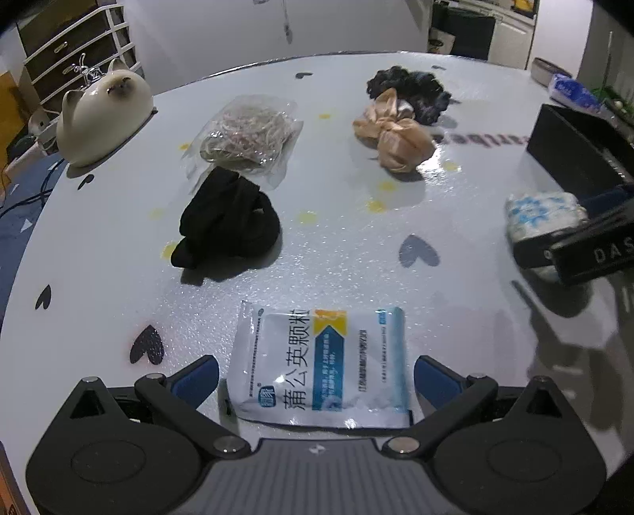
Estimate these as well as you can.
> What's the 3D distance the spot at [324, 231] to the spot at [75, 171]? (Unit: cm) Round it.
41 centimeters
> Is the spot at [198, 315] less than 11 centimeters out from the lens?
no
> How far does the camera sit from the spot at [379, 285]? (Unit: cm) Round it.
18 centimeters
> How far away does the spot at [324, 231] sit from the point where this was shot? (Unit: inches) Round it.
8 inches
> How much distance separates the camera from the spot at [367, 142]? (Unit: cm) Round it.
27 centimeters
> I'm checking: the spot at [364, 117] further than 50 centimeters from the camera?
no
